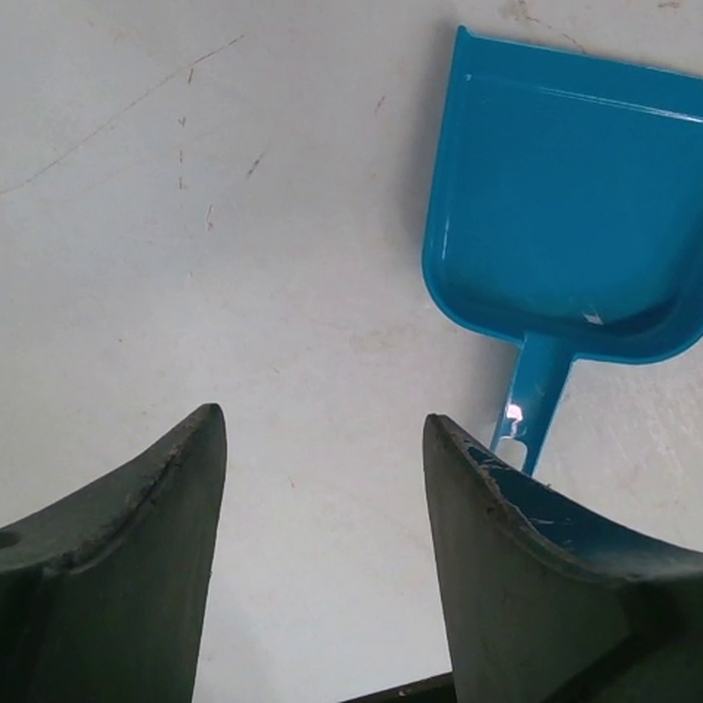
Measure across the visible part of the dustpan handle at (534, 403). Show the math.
True span ≈ 2.0 cm
Endpoints: (509, 396), (554, 410)
Apparent span = sqrt((554 - 509)^2 + (410 - 396)^2) = 47 px
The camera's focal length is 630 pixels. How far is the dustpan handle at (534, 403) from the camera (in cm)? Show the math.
Depth = focal length * true span / apparent span = 630 * 2.0 / 47 = 26.8 cm
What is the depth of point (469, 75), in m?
0.253
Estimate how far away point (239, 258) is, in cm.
28.6
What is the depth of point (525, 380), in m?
0.260
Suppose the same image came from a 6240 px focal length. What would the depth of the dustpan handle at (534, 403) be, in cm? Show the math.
Depth = focal length * true span / apparent span = 6240 * 2.0 / 47 = 265.5 cm
